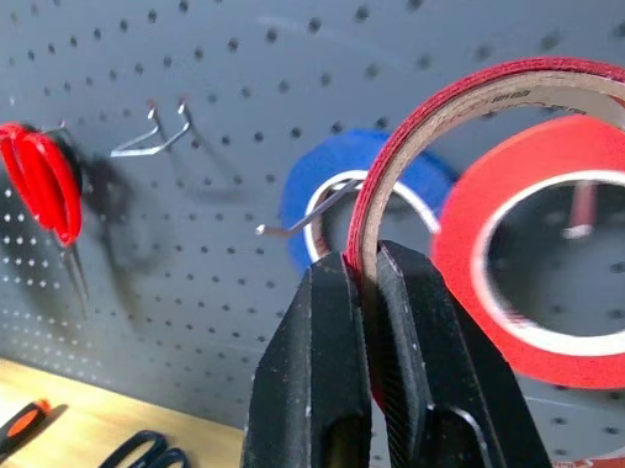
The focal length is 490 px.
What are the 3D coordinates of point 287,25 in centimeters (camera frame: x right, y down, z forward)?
(-1.2, -10.4, 23.9)

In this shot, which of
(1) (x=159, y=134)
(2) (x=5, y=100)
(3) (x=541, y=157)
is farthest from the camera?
(2) (x=5, y=100)

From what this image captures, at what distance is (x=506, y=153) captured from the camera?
0.168 meters

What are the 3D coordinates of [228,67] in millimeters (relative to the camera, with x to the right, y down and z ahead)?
(-46, -91, 264)

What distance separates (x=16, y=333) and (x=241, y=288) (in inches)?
15.44

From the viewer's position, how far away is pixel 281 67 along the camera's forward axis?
25.0cm

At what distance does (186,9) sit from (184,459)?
1.102 feet

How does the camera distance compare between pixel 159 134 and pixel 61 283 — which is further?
pixel 61 283

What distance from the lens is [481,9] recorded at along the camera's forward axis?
0.651 ft

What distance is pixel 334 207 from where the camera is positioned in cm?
25.3

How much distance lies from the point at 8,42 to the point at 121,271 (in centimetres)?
18.6

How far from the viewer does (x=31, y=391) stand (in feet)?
1.797

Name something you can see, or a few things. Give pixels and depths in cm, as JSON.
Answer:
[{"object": "tape", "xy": [508, 79], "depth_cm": 8.6}]

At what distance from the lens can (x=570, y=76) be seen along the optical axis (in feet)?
0.282

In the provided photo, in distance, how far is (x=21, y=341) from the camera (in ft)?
1.887

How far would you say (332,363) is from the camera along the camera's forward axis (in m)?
0.065

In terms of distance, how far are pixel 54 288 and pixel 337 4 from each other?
389 millimetres

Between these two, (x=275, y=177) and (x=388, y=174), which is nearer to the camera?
(x=388, y=174)
